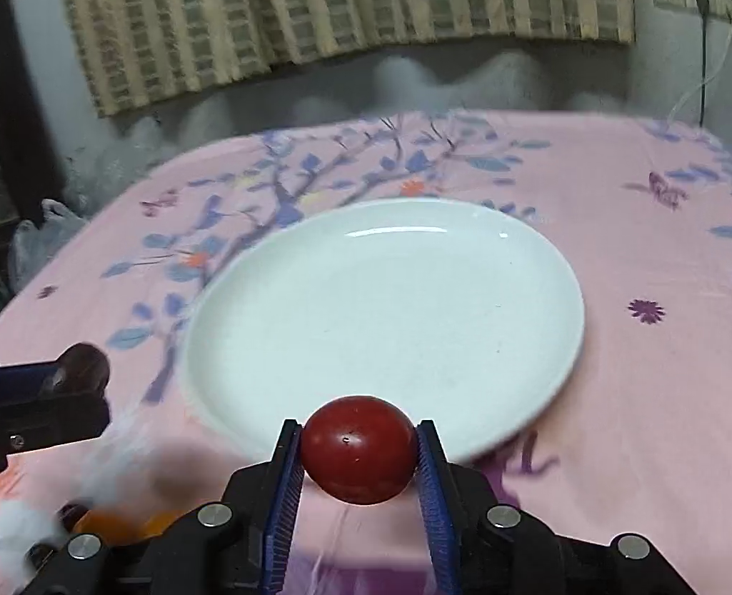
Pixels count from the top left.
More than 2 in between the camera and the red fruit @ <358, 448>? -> Yes
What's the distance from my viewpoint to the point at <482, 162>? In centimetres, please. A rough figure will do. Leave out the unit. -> 46
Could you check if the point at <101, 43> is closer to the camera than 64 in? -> Yes
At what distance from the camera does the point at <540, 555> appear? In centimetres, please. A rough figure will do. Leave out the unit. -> 6
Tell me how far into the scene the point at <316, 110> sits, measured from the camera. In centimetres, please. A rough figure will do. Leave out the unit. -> 104
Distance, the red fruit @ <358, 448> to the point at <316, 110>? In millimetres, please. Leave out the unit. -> 1078
